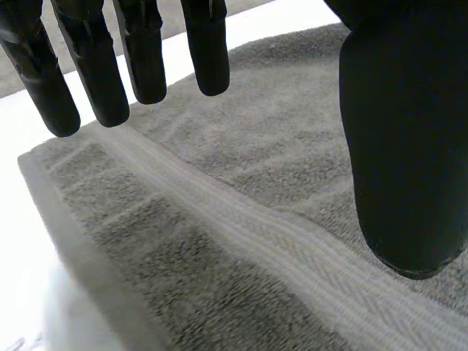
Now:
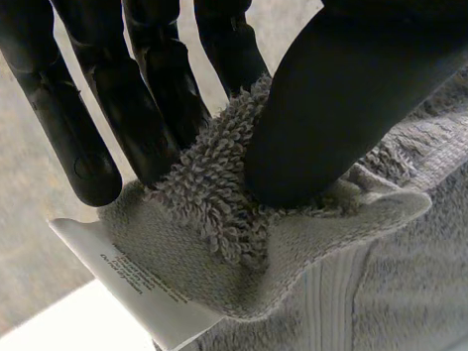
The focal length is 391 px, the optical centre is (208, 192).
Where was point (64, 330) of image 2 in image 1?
out of view
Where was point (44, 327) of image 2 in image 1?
out of view
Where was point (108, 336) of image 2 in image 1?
out of view
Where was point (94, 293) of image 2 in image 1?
out of view
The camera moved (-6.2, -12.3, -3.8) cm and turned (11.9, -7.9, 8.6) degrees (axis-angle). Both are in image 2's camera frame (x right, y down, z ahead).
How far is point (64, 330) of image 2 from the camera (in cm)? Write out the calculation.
Same point in image 1: out of view, so can't triangulate
Estimated depth ≈ 59.9 cm
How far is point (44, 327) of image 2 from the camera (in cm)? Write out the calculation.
Same point in image 1: out of view, so can't triangulate
Estimated depth ≈ 64.2 cm
